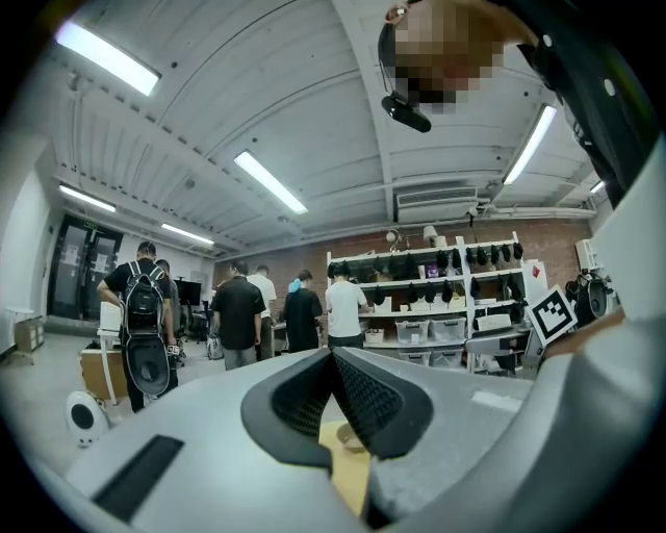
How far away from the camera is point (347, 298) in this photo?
185.5 centimetres

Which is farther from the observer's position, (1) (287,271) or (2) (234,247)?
(2) (234,247)

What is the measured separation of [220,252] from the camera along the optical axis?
453.3 cm

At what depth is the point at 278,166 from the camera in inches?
71.46

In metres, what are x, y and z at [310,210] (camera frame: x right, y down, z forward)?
(-0.428, -1.136, 2.930)

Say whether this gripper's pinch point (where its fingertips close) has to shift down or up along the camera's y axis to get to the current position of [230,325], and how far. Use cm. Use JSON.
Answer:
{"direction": "down", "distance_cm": 51.7}

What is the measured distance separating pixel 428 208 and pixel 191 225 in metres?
4.920

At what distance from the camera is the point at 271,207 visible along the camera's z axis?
2.674 metres

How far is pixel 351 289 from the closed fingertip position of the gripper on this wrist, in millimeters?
1806

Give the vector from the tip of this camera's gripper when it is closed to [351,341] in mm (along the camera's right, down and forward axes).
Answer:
(209, 802, 1641)

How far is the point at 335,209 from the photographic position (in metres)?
2.917

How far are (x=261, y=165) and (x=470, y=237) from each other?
135.52 inches

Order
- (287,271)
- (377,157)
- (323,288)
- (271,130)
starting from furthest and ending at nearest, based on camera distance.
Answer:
(287,271)
(323,288)
(377,157)
(271,130)

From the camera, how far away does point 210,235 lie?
343.1 centimetres

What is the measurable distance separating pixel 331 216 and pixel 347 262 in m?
1.213

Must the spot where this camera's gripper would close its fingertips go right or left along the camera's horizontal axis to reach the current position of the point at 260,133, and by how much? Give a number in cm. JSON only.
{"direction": "left", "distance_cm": 79.7}

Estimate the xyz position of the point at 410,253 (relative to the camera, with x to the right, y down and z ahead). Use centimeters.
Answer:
(110.4, -22.5, 209.9)

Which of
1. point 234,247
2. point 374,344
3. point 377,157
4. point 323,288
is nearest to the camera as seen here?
point 377,157

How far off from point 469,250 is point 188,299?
21.997 ft

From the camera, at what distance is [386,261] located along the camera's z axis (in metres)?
2.276

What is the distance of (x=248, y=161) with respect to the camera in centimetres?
128.1

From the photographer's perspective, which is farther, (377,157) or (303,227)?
(303,227)

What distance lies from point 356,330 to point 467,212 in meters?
2.724

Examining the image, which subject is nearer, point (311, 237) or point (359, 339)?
point (359, 339)

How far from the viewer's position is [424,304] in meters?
1.933

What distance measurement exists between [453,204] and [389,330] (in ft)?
7.646

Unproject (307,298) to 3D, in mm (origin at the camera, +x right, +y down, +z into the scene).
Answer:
(-268, 308, 1645)
